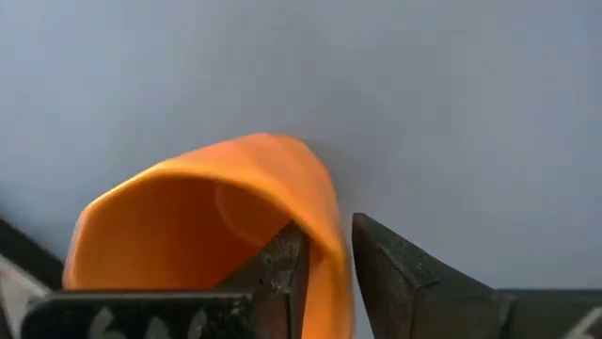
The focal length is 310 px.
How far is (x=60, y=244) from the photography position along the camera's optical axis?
7.95 inches

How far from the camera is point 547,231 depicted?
0.536 ft

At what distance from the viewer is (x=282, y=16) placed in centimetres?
14.6

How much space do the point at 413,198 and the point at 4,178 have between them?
251 mm

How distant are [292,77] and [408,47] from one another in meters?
0.058

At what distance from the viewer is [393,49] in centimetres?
14.4

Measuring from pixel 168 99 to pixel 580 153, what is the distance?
0.213 meters

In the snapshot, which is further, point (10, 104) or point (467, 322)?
point (10, 104)

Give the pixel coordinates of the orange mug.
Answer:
(217,221)

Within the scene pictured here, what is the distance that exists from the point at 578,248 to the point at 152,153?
243 millimetres

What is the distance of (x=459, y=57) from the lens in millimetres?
142

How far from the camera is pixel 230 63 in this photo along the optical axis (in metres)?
0.155

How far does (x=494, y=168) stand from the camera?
0.156 metres

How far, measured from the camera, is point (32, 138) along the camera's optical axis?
0.593 feet

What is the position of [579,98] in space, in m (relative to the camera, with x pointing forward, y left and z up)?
(0.142, -0.130, 0.035)

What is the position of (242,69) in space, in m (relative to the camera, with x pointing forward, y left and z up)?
(0.155, 0.031, 0.053)

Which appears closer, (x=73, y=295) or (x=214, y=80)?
(x=73, y=295)

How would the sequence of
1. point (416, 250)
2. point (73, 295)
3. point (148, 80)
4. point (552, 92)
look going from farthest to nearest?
point (148, 80) > point (552, 92) > point (416, 250) > point (73, 295)
